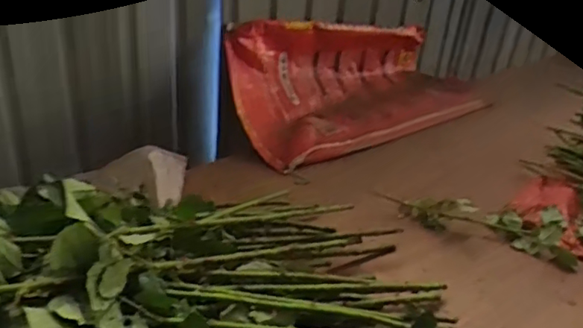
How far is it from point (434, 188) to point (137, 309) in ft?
2.202

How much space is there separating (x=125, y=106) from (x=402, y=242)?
0.648 m

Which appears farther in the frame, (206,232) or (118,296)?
(206,232)

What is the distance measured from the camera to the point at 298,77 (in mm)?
1499

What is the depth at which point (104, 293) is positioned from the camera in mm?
620

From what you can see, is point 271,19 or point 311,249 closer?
point 311,249

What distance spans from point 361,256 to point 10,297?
0.545 metres

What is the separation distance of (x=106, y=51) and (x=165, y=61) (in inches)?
5.72

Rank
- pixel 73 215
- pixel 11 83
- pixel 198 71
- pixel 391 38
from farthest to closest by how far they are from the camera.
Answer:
pixel 391 38 → pixel 198 71 → pixel 11 83 → pixel 73 215

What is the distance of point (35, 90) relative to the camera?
1118 mm

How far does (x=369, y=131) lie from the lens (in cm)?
132.6

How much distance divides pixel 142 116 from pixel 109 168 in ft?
0.707

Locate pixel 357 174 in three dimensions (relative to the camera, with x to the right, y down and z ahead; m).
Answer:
(0.137, 0.023, 1.235)

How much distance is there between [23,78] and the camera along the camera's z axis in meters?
1.093

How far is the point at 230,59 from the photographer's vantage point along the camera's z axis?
1327mm

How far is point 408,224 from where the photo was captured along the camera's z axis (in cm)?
101.4

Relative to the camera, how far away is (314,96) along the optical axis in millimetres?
1508

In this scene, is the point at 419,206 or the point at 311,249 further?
the point at 419,206

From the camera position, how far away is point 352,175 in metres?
1.242

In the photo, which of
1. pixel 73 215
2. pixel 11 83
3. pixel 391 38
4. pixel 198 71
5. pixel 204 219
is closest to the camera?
pixel 73 215

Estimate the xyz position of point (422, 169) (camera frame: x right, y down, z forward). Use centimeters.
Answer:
(25.7, 1.1, 116.6)

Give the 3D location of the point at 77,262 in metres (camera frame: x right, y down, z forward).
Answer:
(-0.225, 0.103, 0.625)

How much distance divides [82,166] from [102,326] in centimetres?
69.9
